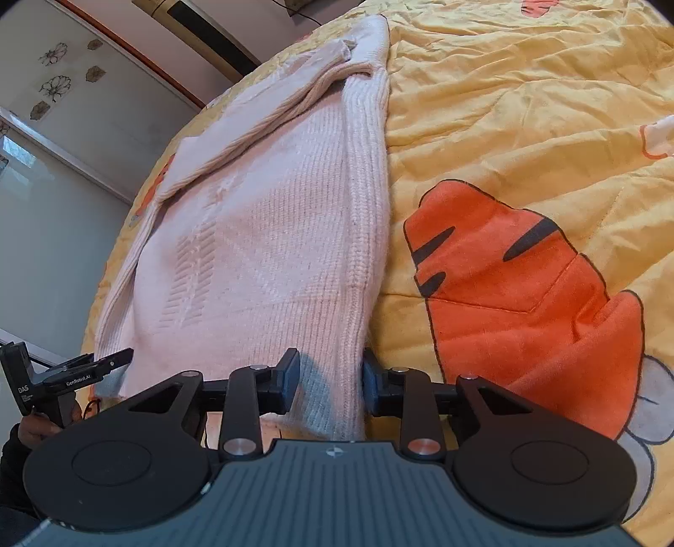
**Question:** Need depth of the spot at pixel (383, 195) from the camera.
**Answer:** 173 mm.

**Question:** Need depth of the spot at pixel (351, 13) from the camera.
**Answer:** 486 mm.

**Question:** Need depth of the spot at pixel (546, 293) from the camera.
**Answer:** 110 mm.

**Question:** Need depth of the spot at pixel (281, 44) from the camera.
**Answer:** 1166 mm.

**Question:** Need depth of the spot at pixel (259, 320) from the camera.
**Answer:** 200 mm.

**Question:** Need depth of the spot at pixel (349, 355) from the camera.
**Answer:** 144 mm.

